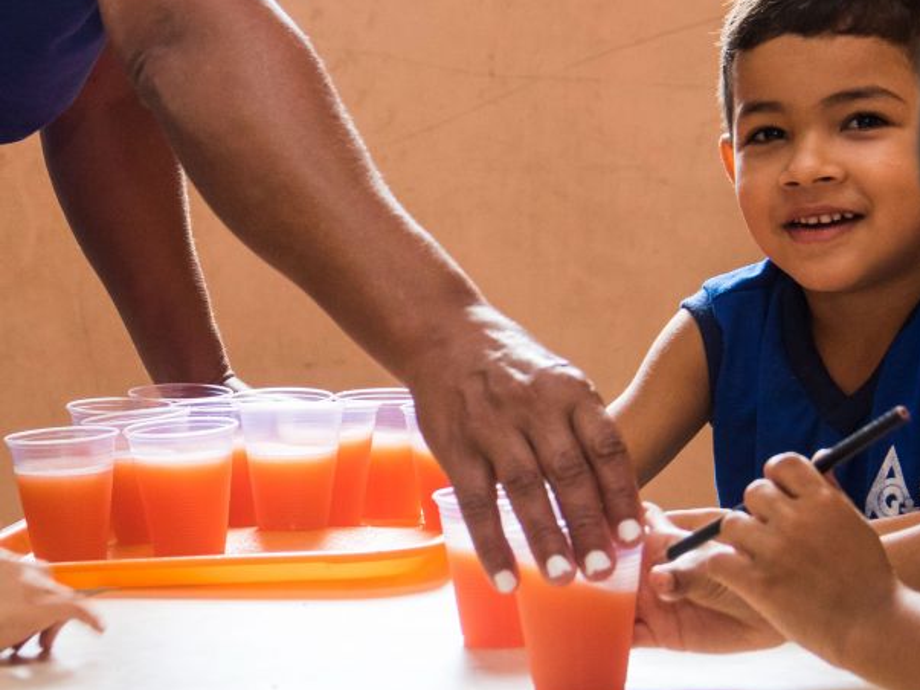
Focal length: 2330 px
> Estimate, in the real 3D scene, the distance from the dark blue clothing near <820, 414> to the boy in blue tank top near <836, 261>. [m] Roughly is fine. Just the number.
0.1
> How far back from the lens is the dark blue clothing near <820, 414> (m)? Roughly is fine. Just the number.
1.5
